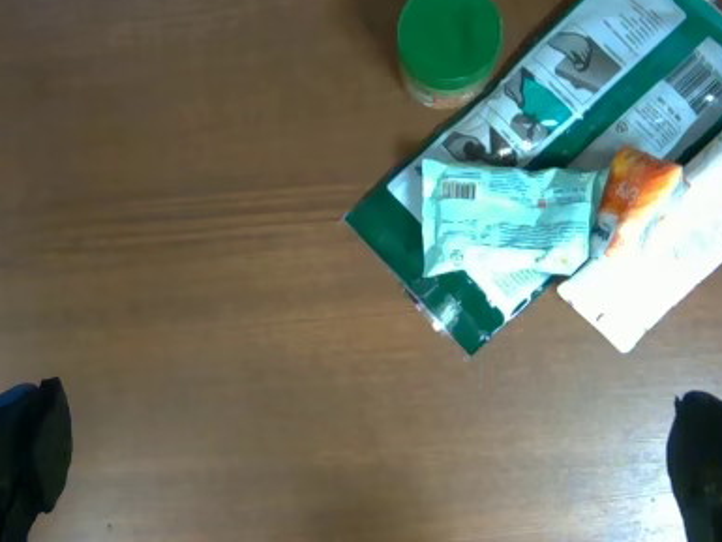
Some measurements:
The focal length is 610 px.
From one end to the other, the white packet at 505,216 is roughly 111 mm.
The real width of the white packet at 505,216 is roughly 70 mm.
